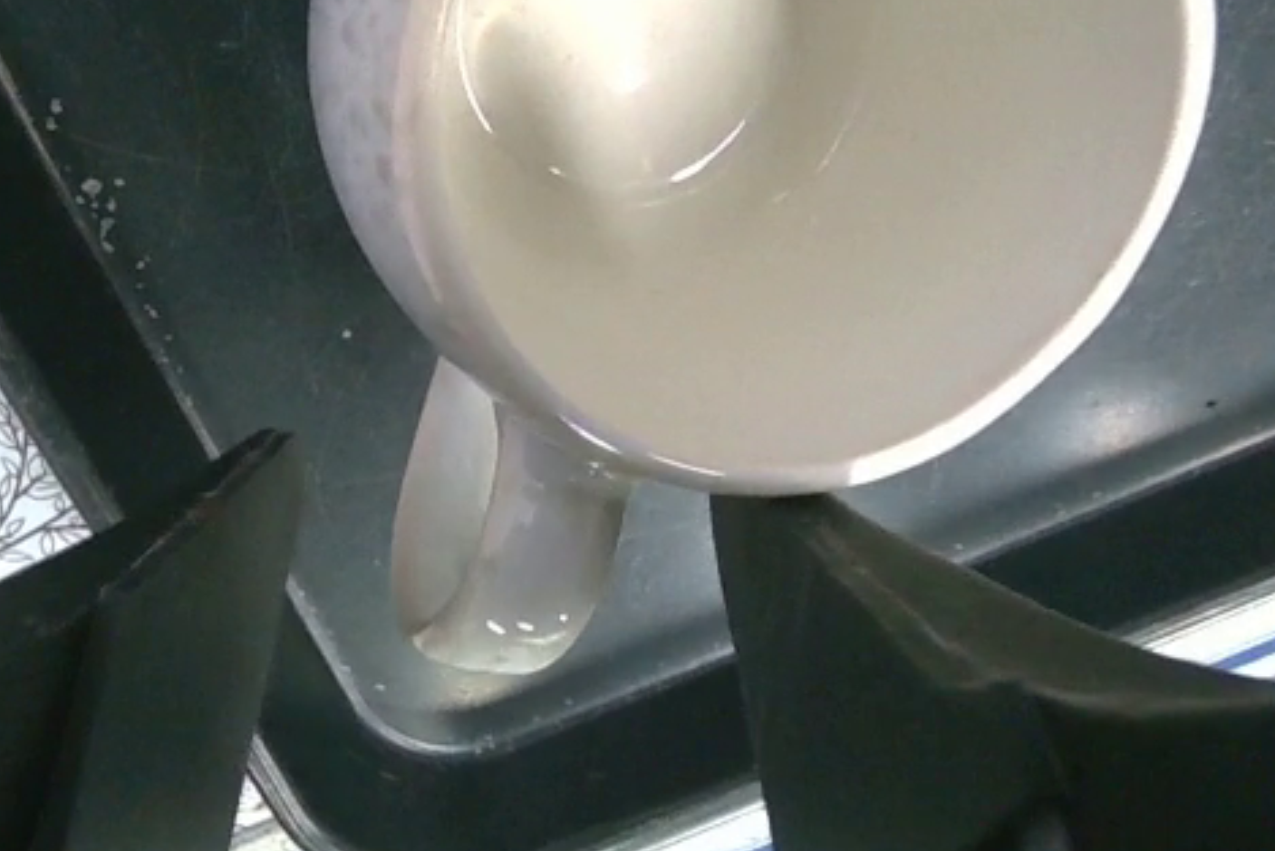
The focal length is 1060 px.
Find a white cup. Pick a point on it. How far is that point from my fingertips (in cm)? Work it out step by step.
Where the fingertips would meet: pixel (502, 452), depth ≈ 14.9 cm
White cup: pixel (767, 12), depth ≈ 14.7 cm
Ahead = object depth - fingertip depth = 14.7 - 14.9 = -0.2 cm
Right of the fingertips ≈ 3.7 cm
Down from the fingertips ≈ -6.2 cm
Straight-line distance = √(ahead² + right² + down²) = √((-0.2)² + 3.7² + (-6.2)²) = 7.2 cm
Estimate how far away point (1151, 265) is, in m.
0.205
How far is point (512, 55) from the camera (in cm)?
14.6
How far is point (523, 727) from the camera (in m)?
0.226
